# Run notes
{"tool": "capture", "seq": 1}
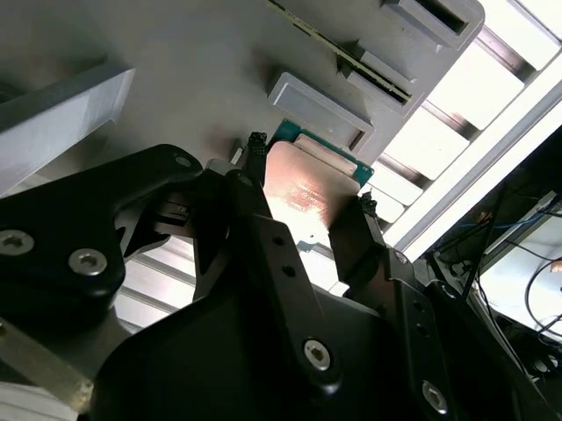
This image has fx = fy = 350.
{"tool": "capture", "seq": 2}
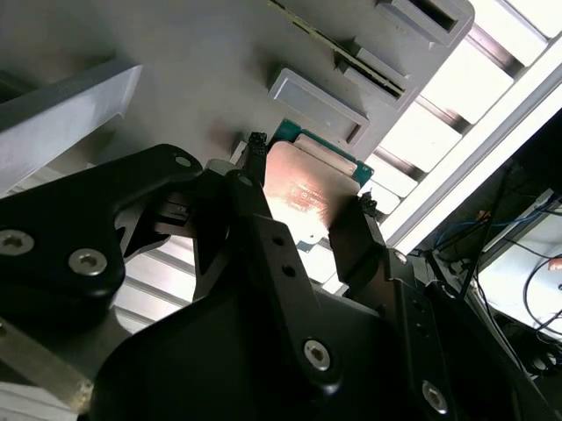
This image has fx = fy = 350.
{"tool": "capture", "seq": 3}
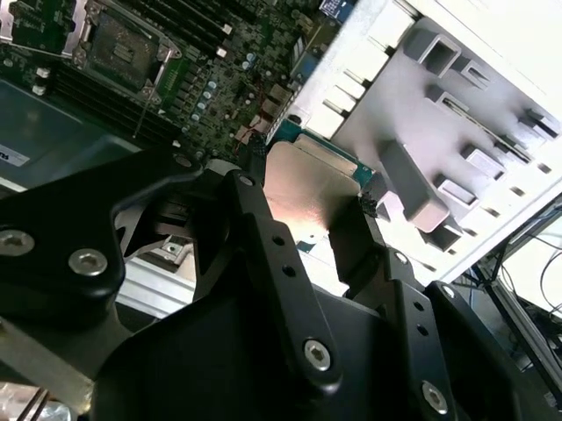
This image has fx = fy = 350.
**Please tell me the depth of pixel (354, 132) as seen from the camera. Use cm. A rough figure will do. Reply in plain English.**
Maybe 41 cm.

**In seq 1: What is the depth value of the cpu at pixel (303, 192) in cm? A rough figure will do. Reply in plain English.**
The camera is 15 cm from the cpu at pixel (303, 192).

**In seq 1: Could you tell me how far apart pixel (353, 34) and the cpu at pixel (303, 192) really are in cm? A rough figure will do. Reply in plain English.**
About 9 cm apart.

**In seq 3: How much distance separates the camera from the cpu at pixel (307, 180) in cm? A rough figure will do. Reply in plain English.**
14 cm.

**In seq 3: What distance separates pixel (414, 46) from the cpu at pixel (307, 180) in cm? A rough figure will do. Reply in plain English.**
The distance is about 28 cm.

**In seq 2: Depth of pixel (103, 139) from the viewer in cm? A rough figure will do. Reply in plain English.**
It's roughly 22 cm from the lens.

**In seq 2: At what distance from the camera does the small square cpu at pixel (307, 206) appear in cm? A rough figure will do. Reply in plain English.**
It's about 15 cm away.

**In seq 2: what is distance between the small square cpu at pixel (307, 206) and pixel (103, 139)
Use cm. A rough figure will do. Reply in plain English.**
Around 14 cm.

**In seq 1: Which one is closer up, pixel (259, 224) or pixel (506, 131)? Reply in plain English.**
Pixel (259, 224).

